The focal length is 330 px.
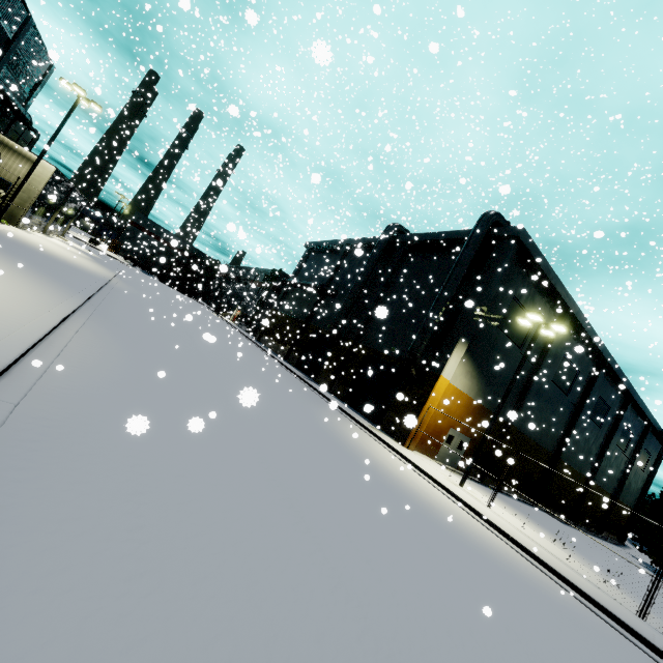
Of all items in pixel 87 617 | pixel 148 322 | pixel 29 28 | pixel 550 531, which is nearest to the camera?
pixel 87 617

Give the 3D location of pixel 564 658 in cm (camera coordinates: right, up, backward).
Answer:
(424, -596, -605)

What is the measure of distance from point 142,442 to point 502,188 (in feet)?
22.9

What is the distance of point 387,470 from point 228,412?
709 centimetres

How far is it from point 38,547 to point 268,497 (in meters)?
3.48

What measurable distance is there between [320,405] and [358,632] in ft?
53.9

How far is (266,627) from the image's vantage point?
3340mm

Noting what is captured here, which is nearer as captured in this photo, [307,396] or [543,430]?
[307,396]

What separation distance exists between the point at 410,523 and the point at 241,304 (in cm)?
5437

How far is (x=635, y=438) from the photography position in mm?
41844

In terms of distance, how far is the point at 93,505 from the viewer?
3641mm

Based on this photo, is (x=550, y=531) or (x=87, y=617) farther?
(x=550, y=531)

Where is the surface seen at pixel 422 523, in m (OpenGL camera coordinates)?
(2.48, -5.26, -9.07)

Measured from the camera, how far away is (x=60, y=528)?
3.15m

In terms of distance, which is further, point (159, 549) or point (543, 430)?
point (543, 430)

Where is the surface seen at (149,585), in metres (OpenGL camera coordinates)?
(-1.68, -2.35, -3.06)

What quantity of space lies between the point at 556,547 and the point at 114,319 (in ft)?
70.6

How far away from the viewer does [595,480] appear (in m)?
36.5

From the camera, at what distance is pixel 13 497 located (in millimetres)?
3203

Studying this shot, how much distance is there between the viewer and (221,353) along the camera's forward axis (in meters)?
18.9

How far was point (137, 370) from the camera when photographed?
28.3 feet

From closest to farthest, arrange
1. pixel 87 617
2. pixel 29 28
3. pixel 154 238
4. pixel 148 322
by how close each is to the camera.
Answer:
pixel 87 617, pixel 148 322, pixel 29 28, pixel 154 238

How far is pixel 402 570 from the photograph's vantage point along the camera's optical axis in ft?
19.5
